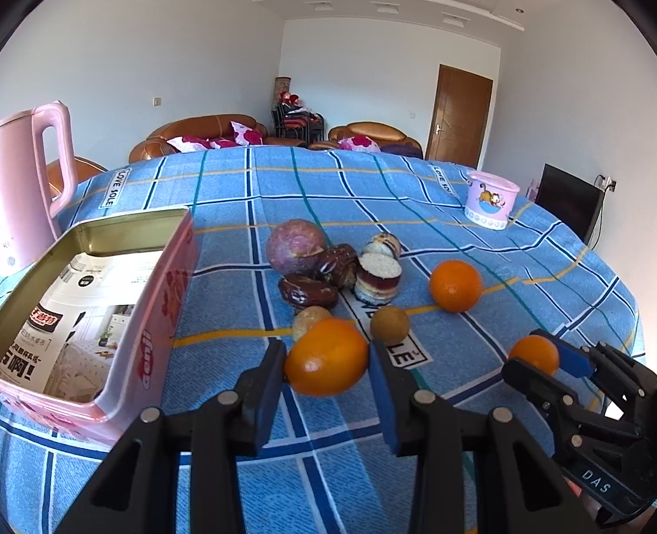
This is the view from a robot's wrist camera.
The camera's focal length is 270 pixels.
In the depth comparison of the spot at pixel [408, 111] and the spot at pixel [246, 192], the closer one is the spot at pixel [246, 192].
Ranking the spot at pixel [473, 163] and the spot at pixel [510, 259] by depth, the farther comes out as the spot at pixel [473, 163].
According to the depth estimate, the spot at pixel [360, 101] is 12 ft from the camera.
